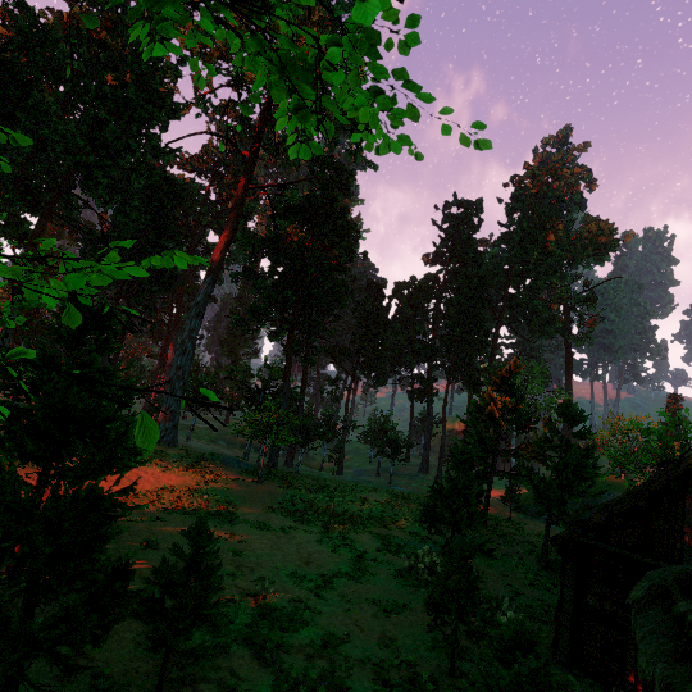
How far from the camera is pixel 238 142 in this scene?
56472mm

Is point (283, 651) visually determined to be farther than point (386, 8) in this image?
Yes

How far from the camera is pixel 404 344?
55.5 m

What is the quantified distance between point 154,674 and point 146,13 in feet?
151

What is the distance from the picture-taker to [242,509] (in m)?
23.8

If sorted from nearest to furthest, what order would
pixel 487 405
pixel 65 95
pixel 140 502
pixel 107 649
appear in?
pixel 107 649 → pixel 140 502 → pixel 487 405 → pixel 65 95

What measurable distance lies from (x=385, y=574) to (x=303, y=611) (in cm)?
548

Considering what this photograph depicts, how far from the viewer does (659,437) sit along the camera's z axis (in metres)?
22.8

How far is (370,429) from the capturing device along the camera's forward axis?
4926cm

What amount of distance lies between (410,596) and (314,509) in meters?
11.5

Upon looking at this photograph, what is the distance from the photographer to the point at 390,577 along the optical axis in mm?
17406

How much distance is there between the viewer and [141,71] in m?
35.6

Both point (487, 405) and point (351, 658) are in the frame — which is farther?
point (487, 405)

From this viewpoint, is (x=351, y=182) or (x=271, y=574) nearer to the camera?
(x=271, y=574)

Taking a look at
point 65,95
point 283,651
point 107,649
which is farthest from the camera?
point 65,95

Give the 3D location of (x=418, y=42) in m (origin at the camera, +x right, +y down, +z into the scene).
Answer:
(0.76, -3.10, 4.26)

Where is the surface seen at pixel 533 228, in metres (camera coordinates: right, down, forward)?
(22.77, -14.02, 48.55)

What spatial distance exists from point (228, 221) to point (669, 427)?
116 ft

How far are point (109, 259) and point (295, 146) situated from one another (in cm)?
395

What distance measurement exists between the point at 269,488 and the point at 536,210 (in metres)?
46.2

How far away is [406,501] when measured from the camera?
30912 mm

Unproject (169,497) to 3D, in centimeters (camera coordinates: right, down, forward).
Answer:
(-959, 840, 2293)

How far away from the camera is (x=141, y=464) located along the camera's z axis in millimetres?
19173
